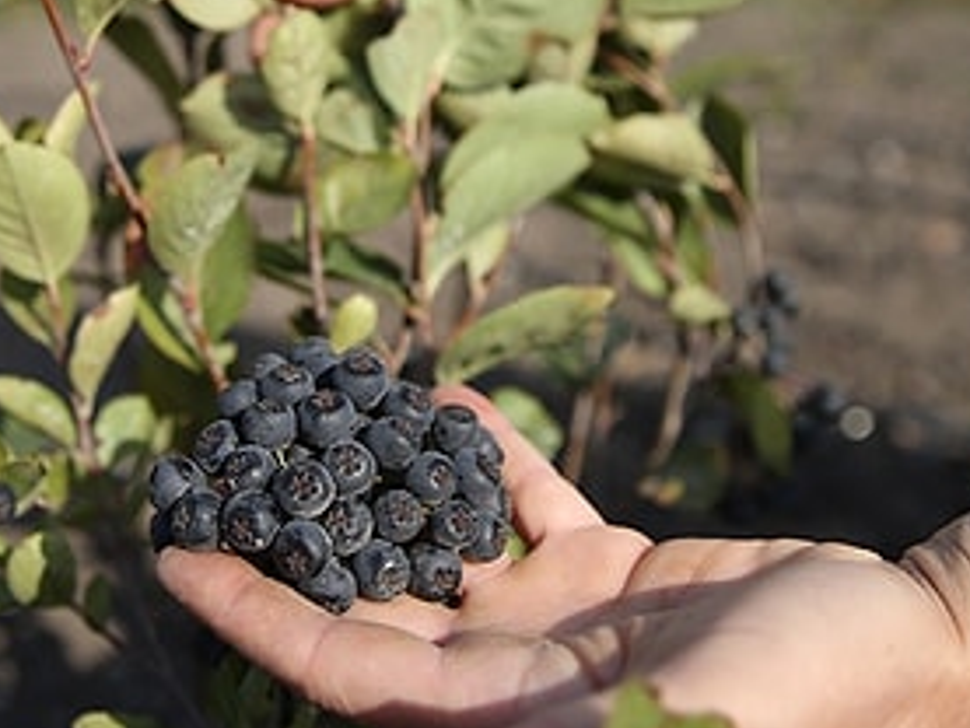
camera range to the pile of dark berries (centimeters): 37.5
the point at (453,5) depth (centimeters): 48.9
spatial distance the point at (351,516) to the pile of dark berries at (337,481) (centimeters): 0.8
point-to-point distance the point at (453,5)–the point at (477,166) (centimeters): 5.2
the point at (477,166) distance to camera (centimeters): 46.5
depth of the point at (351,516) (centimeters): 37.6
camera depth of the point at (772,698) (centimeters): 30.4
